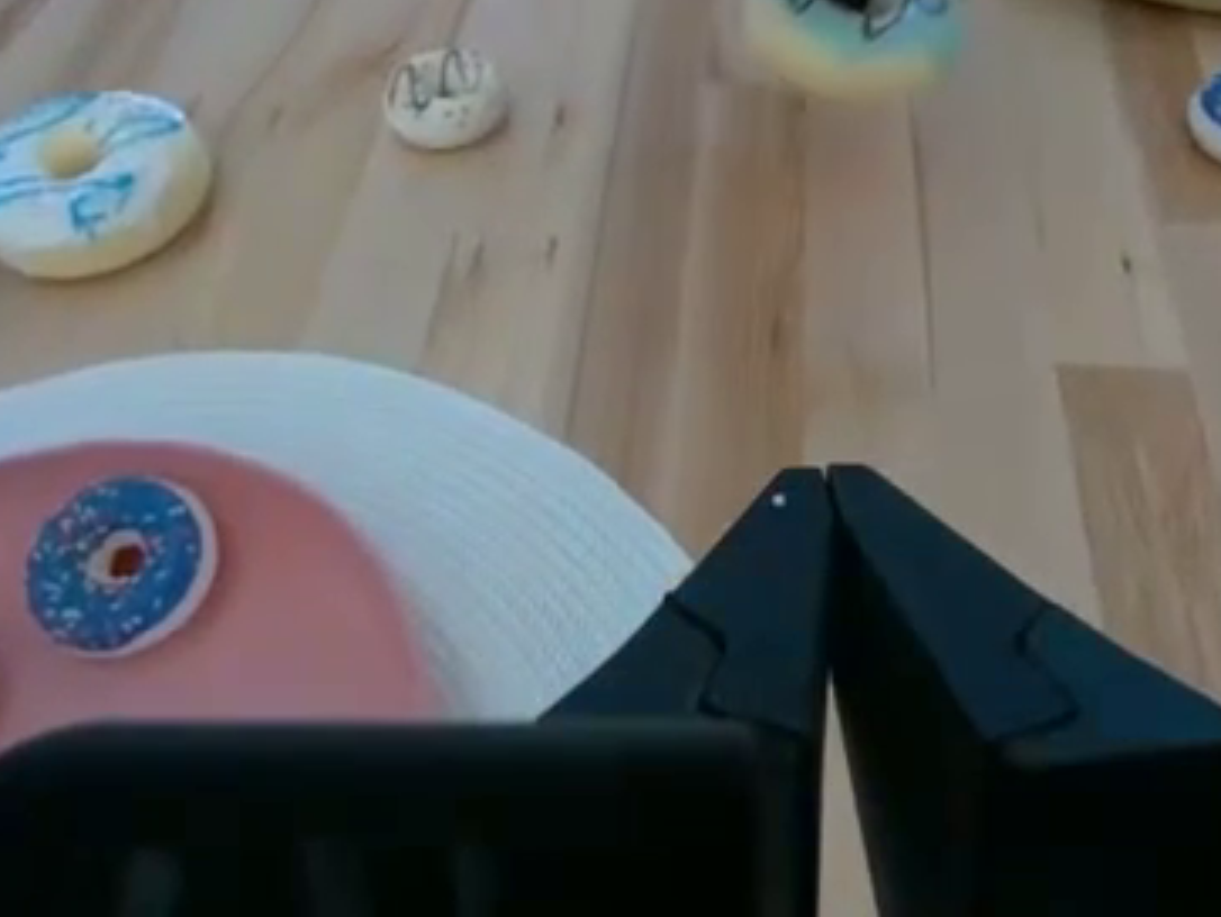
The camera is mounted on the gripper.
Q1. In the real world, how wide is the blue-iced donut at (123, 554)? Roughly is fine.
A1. I'd say 5 cm.

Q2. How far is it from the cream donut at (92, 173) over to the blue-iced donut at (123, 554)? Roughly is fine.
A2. Straight line: 16 cm.

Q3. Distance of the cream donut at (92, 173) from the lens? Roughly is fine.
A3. That's 39 cm.

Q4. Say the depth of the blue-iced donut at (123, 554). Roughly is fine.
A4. The camera is 30 cm from the blue-iced donut at (123, 554).

